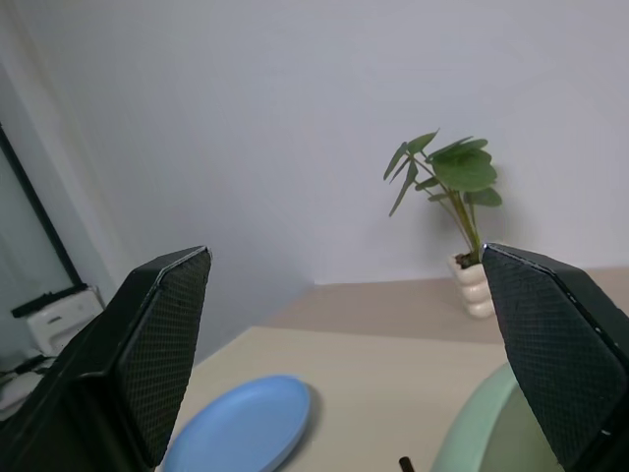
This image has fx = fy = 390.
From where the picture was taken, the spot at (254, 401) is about 0.530 meters away.
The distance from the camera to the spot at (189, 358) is 0.082 meters.
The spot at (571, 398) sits 0.067 meters from the camera.
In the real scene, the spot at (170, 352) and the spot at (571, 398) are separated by 0.073 meters, point to point.
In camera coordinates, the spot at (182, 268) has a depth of 0.081 meters.
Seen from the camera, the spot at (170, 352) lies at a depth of 0.073 meters.
